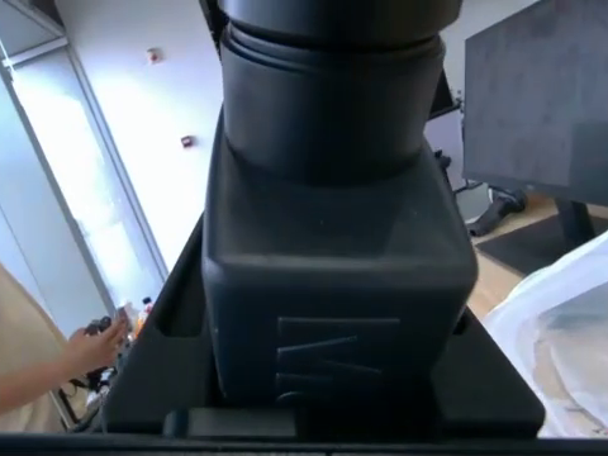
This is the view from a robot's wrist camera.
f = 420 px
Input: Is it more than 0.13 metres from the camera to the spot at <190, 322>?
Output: no
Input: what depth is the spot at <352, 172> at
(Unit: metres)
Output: roughly 0.066 metres
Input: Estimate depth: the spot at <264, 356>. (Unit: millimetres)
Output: roughly 66 millimetres
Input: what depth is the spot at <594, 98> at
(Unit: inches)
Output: roughly 22.7 inches
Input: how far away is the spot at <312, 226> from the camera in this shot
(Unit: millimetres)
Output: roughly 61 millimetres
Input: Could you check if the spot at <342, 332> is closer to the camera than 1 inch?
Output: no
